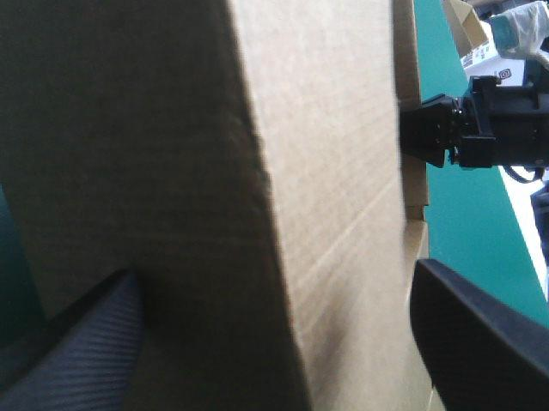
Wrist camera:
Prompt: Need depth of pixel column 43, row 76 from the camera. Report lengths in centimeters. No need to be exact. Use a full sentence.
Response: Looking through the camera, pixel column 43, row 76 is about 11 centimeters away.

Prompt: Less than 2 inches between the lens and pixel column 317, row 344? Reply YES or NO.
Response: NO

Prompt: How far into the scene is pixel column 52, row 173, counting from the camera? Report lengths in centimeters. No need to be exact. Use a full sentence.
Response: Pixel column 52, row 173 has a depth from the camera of 12 centimeters.

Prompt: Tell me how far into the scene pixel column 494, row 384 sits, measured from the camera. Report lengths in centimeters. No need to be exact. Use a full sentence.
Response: The camera sees pixel column 494, row 384 at a depth of 8 centimeters.

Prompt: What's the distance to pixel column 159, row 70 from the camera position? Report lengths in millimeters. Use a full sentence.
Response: The estimated depth of pixel column 159, row 70 from the camera is 97 millimeters.

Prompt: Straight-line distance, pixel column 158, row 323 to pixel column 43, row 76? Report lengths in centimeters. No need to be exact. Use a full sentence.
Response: The Euclidean distance from pixel column 158, row 323 to pixel column 43, row 76 measures 7 centimeters.

